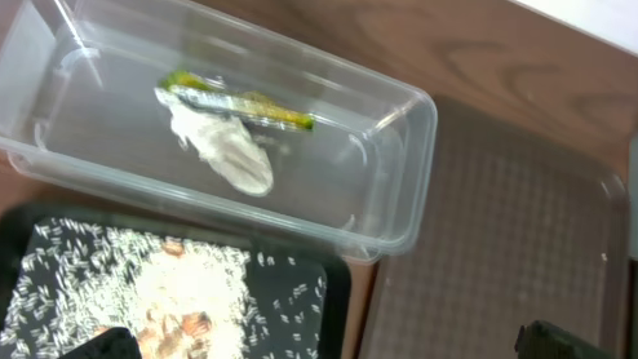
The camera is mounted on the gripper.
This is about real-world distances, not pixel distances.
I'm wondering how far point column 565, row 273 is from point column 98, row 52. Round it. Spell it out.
fifty-two centimetres

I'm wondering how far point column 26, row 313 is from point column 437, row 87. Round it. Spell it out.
forty-four centimetres

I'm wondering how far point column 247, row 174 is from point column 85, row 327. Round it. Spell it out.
eighteen centimetres

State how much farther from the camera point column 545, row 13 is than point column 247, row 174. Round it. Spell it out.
seventeen centimetres

